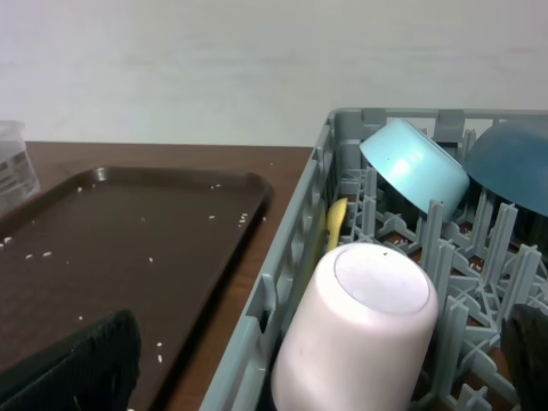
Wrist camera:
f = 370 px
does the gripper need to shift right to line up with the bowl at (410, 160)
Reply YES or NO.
YES.
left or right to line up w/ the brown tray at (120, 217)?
left
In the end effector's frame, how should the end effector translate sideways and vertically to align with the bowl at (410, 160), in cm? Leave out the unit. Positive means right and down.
(8.5, 3.2)
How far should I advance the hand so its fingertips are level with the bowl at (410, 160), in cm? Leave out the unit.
24.8
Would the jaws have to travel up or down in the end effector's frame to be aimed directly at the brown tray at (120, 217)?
down
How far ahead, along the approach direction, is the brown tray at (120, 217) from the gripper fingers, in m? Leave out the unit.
0.335
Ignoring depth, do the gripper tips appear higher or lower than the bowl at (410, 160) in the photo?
Lower.
